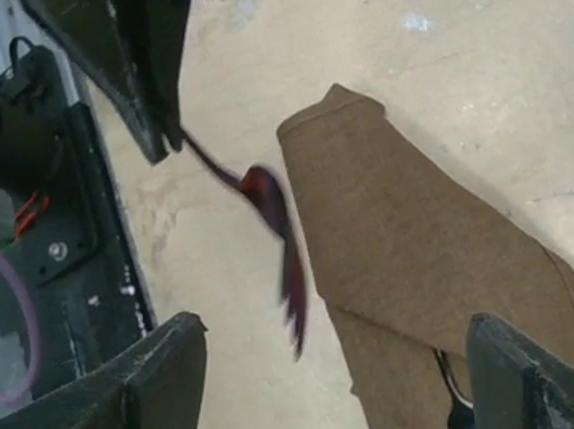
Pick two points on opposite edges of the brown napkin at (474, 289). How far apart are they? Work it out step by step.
Real size ≈ 12.6 cm
Edges: (341, 348), (554, 254)
Size in the image = sqrt((554 - 341)^2 + (348 - 254)^2) = 233 px
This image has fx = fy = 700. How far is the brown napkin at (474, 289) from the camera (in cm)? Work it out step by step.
Depth = focal length * real size / size in the image = 700 * 12.6 / 233 = 37.9 cm
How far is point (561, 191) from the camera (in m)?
0.376
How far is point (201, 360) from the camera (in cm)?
13.8
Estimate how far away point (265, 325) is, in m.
0.442
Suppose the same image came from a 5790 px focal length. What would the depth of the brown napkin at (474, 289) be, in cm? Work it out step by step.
Depth = focal length * real size / size in the image = 5790 * 12.6 / 233 = 313.1 cm
